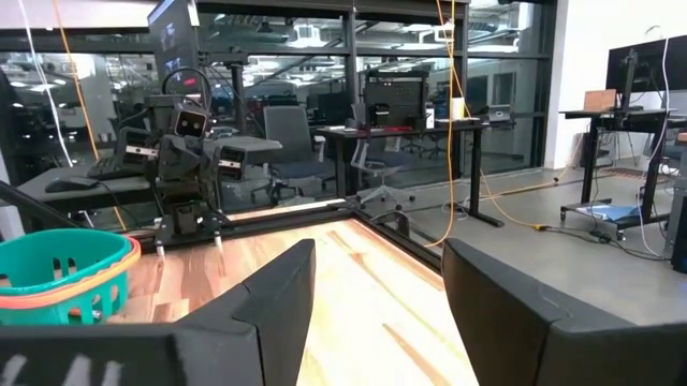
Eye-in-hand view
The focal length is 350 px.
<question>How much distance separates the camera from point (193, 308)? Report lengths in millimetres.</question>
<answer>478 mm.</answer>
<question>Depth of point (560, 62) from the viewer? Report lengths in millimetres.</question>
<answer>4221 mm.</answer>
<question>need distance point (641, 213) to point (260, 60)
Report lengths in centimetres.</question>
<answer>351 cm.</answer>
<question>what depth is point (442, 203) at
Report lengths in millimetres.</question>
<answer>3664 mm.</answer>
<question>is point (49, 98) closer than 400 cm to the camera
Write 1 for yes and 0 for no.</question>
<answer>1</answer>
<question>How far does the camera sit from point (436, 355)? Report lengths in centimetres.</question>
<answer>37 cm.</answer>
